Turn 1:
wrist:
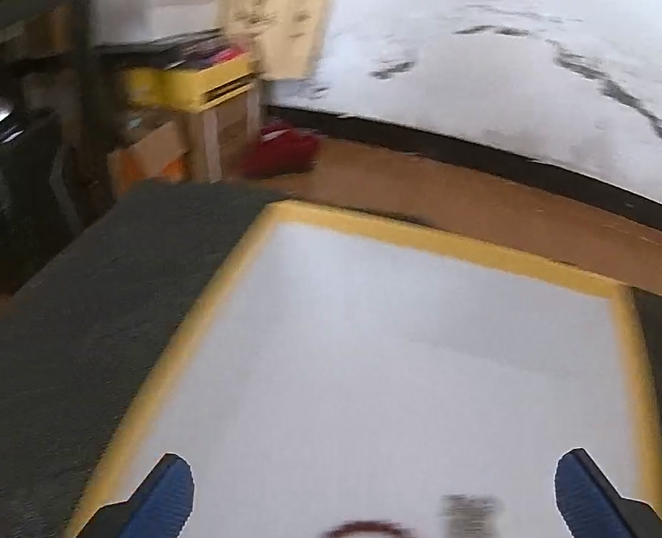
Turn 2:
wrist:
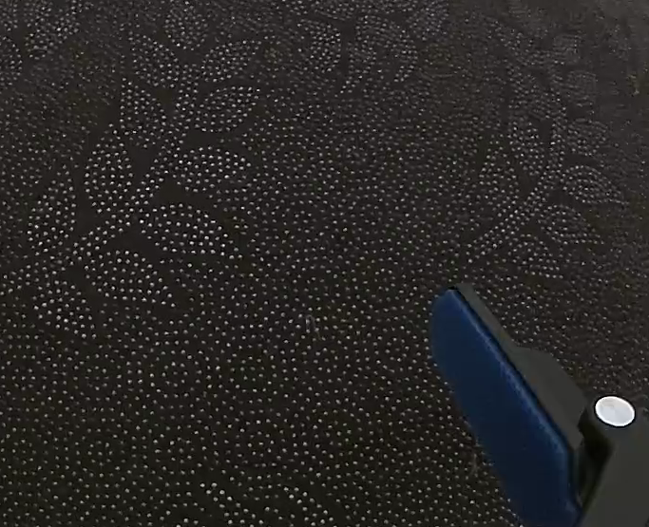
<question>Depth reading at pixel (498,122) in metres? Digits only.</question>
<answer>0.230</answer>
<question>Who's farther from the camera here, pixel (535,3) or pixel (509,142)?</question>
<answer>pixel (535,3)</answer>
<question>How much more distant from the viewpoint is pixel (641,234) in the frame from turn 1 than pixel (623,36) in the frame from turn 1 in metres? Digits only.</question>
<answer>0.272</answer>
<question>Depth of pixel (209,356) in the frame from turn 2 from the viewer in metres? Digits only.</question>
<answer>0.176</answer>
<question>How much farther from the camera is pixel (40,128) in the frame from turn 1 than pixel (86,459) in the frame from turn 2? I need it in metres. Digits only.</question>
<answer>0.635</answer>
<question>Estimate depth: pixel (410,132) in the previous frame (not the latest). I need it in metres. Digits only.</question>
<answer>1.567</answer>
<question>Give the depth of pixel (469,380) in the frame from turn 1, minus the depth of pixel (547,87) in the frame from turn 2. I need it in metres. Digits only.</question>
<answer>0.081</answer>
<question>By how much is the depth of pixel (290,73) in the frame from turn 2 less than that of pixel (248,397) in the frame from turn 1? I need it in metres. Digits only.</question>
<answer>0.090</answer>
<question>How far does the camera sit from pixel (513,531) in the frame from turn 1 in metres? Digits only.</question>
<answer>0.235</answer>
